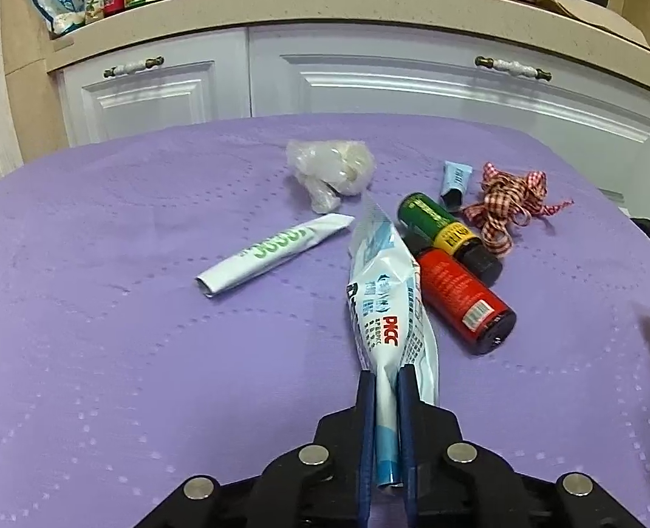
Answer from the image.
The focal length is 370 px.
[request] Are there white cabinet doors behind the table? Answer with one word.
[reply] Yes
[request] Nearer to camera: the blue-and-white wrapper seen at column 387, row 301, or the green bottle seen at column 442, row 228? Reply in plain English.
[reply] Going with the blue-and-white wrapper.
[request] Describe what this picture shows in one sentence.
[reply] A black gripper holds a blue-and-white wrapper over a purple-covered table scattered with a white tube, a red and a green cylinder with black ends, a small light blue tube, a crumpled clear plastic bag and a checked ribbon bundle, with white cabinets behind.
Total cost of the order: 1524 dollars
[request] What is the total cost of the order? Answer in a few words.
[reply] 1524 dollars
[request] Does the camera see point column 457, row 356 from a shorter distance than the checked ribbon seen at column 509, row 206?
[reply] Yep.
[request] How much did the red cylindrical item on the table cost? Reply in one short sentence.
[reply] I can't tell its price from the photo.
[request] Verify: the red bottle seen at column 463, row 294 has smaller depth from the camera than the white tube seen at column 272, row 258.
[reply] Yep.
